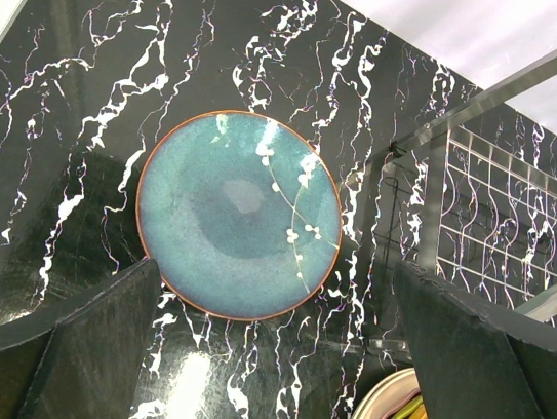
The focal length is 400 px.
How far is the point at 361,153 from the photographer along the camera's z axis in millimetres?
514

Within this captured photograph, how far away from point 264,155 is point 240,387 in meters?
0.239

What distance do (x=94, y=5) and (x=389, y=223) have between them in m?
0.413

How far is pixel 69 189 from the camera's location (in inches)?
14.53

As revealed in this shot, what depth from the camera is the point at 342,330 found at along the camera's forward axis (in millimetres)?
442

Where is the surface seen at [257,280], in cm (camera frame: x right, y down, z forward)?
(-2.1, 7.2, 40.3)

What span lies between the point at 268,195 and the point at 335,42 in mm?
253

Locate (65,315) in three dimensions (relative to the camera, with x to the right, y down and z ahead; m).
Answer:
(-0.049, 0.024, 0.091)

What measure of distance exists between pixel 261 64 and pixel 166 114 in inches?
5.43

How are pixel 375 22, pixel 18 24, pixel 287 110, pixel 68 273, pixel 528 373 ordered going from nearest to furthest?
pixel 528 373, pixel 68 273, pixel 18 24, pixel 287 110, pixel 375 22

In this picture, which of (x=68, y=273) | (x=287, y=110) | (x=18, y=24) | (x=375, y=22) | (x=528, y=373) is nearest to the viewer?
(x=528, y=373)

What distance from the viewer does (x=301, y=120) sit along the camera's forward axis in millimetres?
489

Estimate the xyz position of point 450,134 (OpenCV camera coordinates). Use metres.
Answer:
(0.217, -0.095, 0.501)

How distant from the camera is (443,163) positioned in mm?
463

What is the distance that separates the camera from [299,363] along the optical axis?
1.358ft

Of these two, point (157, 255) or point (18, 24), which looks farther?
point (18, 24)

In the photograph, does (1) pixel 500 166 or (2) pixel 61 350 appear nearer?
(2) pixel 61 350

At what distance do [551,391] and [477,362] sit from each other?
2.4 cm

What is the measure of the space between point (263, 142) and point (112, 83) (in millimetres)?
164

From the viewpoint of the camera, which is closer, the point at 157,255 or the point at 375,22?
the point at 157,255

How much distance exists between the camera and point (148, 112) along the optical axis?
417 millimetres

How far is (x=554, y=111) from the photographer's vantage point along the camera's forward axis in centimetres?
65.3

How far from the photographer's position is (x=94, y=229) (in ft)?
1.211
